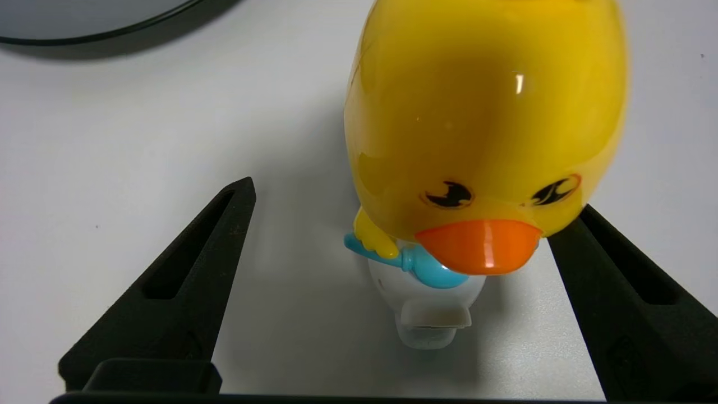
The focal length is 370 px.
the duck at pixel (412, 202) distance from viewpoint = 2.4 in
the spot at (660, 141) distance from viewpoint = 6.8 in
foreground pick, the spot at (41, 191) vs the spot at (618, 375) = The spot at (618, 375)
the spot at (372, 255) or the spot at (71, 205) in front = The spot at (372, 255)
sensor-to-spot at (206, 99) distance = 7.2 in
the spot at (41, 191) ↔ the duck at pixel (412, 202) distance = 7.3 in
depth at the spot at (433, 363) = 5.4 in
measured distance the spot at (372, 255) to the spot at (433, 363) = 2.4 in
